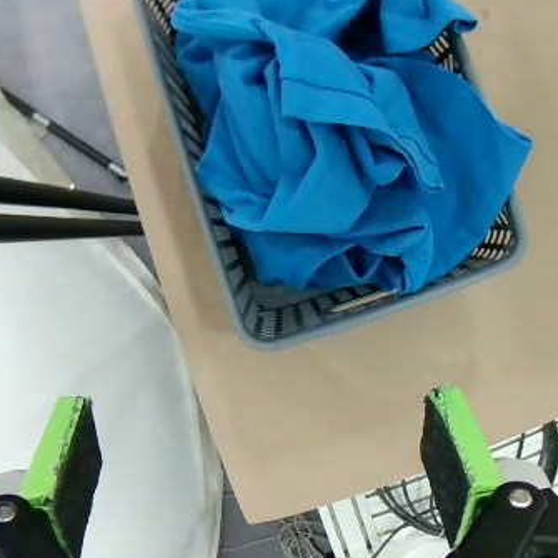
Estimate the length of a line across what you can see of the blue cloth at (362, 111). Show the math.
True size ≈ 19.7 cm
Opposite edges: (202, 183), (450, 72)
Size in the image = √((450 - 202)² + (183 - 72)²) = 272 px
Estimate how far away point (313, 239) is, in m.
0.424
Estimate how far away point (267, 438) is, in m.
0.547
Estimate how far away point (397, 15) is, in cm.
41.9
